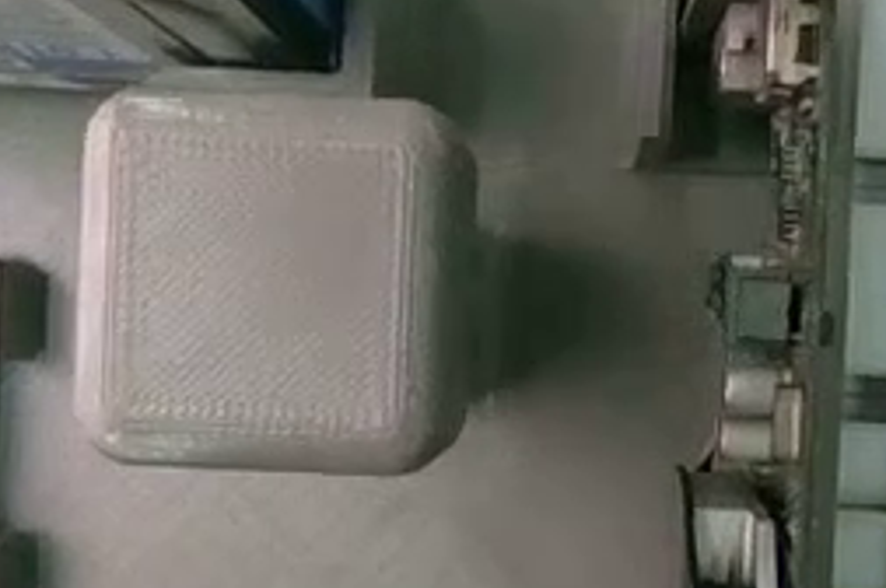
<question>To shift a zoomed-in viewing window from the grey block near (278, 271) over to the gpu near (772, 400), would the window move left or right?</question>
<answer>right</answer>
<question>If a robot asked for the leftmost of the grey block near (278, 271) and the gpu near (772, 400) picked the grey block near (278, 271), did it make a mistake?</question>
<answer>no</answer>
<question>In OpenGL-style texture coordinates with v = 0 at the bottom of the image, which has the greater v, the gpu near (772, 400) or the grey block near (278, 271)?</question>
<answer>the grey block</answer>
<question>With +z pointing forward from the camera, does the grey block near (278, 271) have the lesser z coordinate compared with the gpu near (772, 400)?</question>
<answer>yes</answer>
